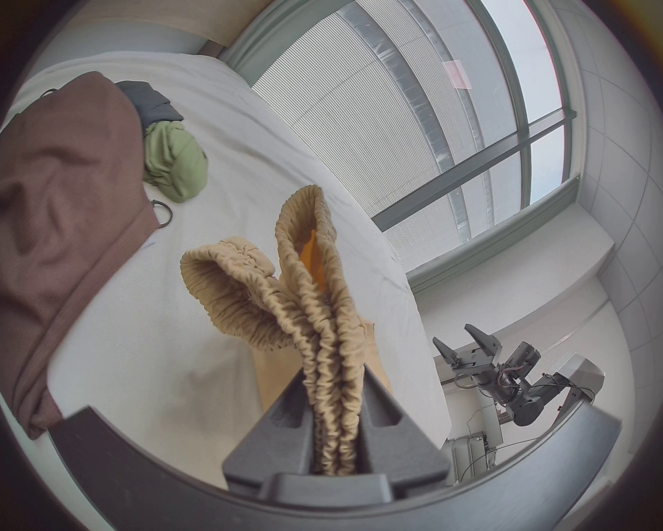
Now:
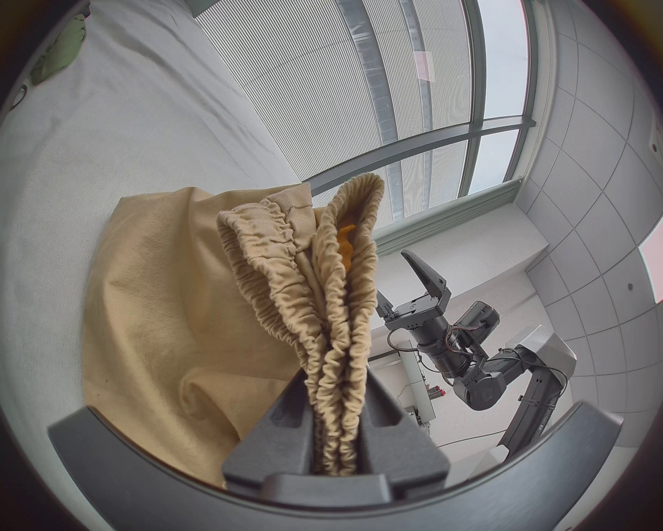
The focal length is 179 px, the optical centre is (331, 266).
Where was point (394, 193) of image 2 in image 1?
[459, 216]
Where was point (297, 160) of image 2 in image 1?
[366, 200]
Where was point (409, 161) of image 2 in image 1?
[470, 183]
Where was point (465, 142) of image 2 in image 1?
[517, 153]
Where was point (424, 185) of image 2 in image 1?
[486, 203]
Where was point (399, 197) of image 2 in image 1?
[464, 219]
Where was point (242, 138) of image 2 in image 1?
[334, 205]
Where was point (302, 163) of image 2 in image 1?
[371, 202]
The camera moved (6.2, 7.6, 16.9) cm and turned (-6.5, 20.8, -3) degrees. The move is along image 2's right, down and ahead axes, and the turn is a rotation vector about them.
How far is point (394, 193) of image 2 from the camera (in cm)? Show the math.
Match in image 1: (459, 216)
Lens distortion: too large to triangulate
Estimated depth ≈ 152.9 cm
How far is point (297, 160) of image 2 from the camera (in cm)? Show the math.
Match in image 1: (366, 200)
Lens distortion: too large to triangulate
Estimated depth ≈ 116.5 cm
